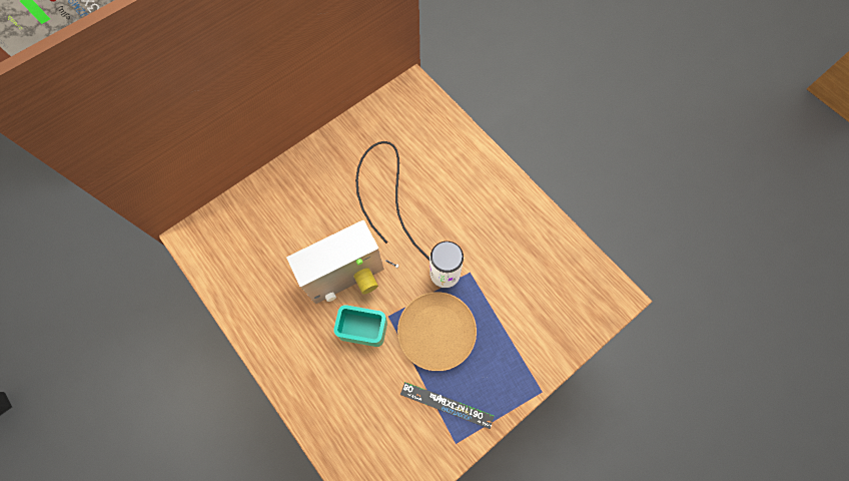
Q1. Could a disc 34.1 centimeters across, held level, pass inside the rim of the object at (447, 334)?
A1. No.

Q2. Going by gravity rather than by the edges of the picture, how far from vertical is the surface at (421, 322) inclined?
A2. 90 deg.

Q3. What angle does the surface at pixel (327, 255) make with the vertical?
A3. 90 deg.

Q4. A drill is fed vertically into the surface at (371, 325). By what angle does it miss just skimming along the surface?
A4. 90 deg.

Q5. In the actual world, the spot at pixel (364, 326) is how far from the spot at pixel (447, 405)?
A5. 23.3 centimeters.

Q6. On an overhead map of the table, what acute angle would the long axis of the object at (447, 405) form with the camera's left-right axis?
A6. 20 deg.

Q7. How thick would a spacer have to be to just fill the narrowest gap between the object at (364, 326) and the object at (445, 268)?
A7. 12.7 centimeters.

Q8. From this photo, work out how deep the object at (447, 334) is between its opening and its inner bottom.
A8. 1.7 centimeters.

